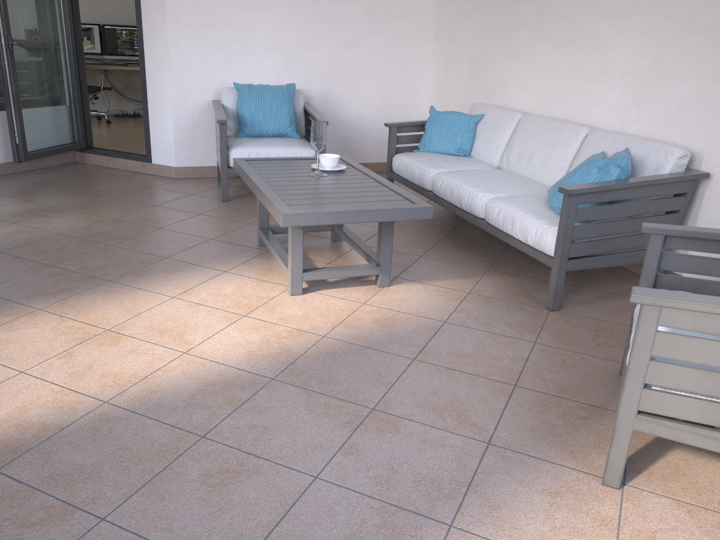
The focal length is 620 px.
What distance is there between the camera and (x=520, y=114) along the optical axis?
13.7 ft

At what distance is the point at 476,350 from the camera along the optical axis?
256 centimetres

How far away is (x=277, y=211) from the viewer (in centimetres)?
268

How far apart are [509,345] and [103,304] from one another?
1807 millimetres

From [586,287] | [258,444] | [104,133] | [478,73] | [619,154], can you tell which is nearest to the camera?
[258,444]

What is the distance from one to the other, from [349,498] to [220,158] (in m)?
3.27

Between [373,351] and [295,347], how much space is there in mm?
312

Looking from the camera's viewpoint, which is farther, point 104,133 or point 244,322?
point 104,133

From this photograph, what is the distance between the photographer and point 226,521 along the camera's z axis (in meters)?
1.61

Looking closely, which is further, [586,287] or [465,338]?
[586,287]

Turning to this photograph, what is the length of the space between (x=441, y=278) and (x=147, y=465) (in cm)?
192

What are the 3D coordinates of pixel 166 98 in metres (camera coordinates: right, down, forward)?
(-1.56, -1.38, 5.02)

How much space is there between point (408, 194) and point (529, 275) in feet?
2.92

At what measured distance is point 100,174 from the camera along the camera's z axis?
524 cm

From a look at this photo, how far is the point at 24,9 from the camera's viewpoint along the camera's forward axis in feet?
15.6

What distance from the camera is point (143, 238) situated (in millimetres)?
3710

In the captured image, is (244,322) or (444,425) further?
(244,322)

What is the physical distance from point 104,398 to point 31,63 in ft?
12.7

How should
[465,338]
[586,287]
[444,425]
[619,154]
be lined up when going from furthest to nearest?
[586,287], [619,154], [465,338], [444,425]

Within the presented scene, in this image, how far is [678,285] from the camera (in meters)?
2.27

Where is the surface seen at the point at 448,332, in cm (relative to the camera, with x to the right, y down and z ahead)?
(38, 27, 271)

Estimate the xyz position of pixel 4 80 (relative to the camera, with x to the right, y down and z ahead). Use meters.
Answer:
(-2.66, -1.42, 4.67)

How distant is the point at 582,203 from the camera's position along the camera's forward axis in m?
2.81
